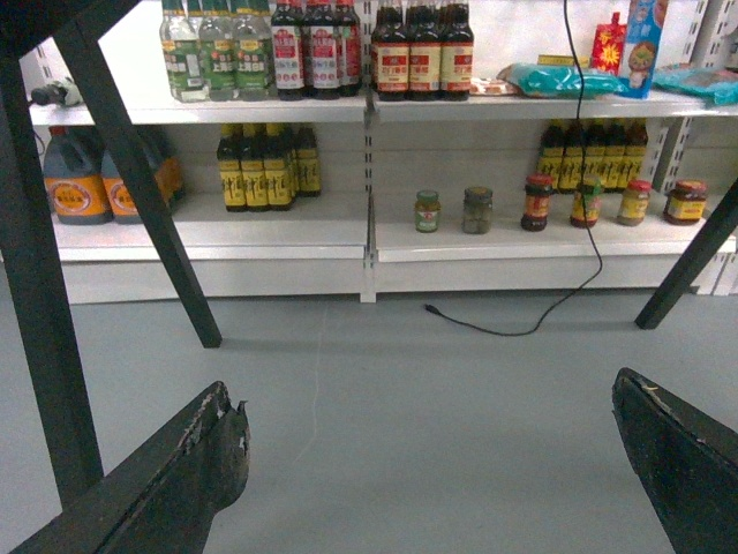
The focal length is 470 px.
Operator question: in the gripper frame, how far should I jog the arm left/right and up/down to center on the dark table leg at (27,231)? 31.3 cm to the left and 9.7 cm down.
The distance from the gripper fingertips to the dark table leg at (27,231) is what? 44.4 cm.
